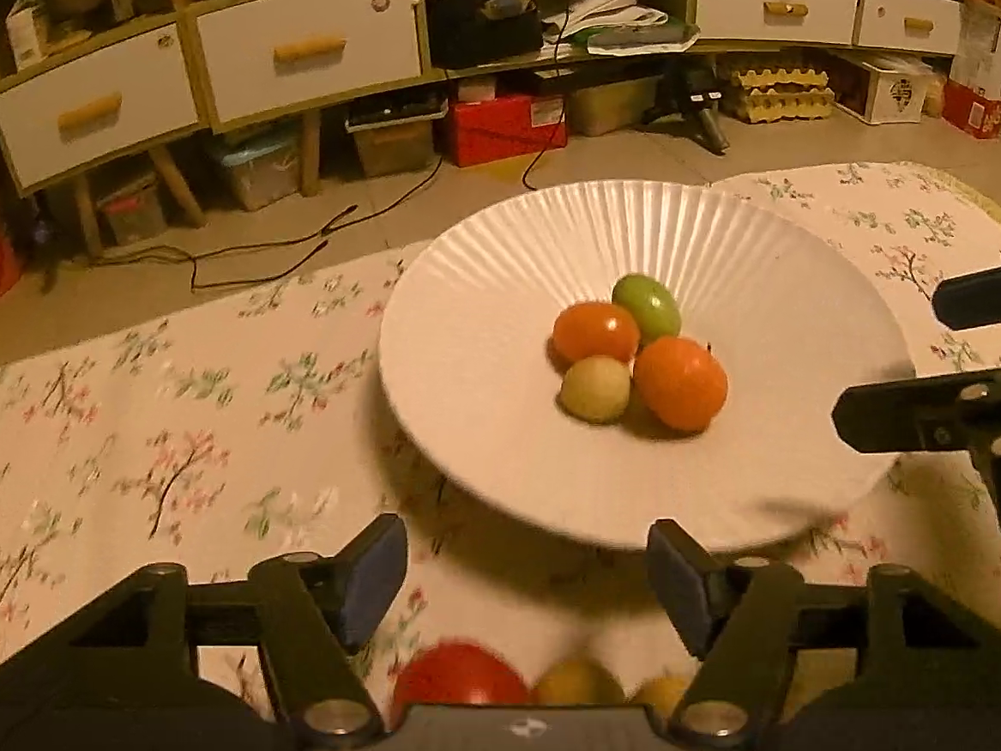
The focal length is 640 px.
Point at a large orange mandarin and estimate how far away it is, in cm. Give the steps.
Position in the image: (677, 375)
Edges: (646, 347), (714, 415)
Span in pixels = √((714 − 646)² + (415 − 347)²) = 96 px
Physical span ≈ 3.6 cm
Depth = focal length × physical span / span in pixels = 640 × 3.6 / 96 = 24.0 cm
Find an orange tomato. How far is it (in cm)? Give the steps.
Position in the image: (591, 329)
Edges: (552, 333), (639, 332)
Span in pixels = √((639 − 552)² + (333 − 332)²) = 87 px
Physical span ≈ 3.5 cm
Depth = focal length × physical span / span in pixels = 640 × 3.5 / 87 = 25.7 cm
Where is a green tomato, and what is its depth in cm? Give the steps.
Position in the image: (596, 387)
Edges: (564, 379), (629, 398)
Span in pixels = √((629 − 564)² + (398 − 379)²) = 68 px
Physical span ≈ 2.6 cm
Depth = focal length × physical span / span in pixels = 640 × 2.6 / 68 = 24.5 cm
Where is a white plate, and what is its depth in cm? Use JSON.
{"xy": [796, 329], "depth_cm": 26.5}
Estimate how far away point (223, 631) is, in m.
0.08
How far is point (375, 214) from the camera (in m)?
1.05
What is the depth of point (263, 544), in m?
0.22
